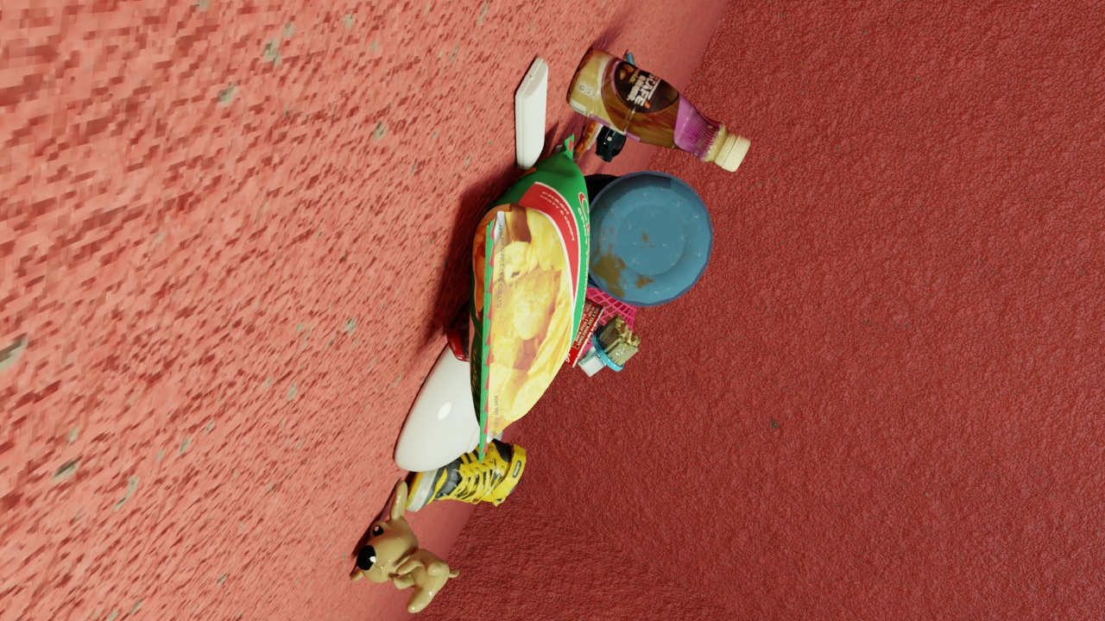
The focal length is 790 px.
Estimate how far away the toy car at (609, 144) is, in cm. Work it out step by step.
Edges: (615, 131), (602, 159)
Actual size: about 4.4 cm
Size in the image = sqrt((615 - 602)^2 + (159 - 131)^2) = 31 px
Depth = focal length * actual size / size in the image = 790 * 4.4 / 31 = 112.1 cm
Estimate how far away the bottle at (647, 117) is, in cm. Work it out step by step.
Edges: (575, 72), (744, 157)
Actual size: about 17.1 cm
Size in the image = sqrt((744 - 575)^2 + (157 - 72)^2) = 189 px
Depth = focal length * actual size / size in the image = 790 * 17.1 / 189 = 71.5 cm
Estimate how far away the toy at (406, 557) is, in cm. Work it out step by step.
Edges: (407, 485), (350, 578)
Actual size: about 12.1 cm
Size in the image = sqrt((407 - 350)^2 + (578 - 485)^2) = 109 px
Depth = focal length * actual size / size in the image = 790 * 12.1 / 109 = 87.7 cm
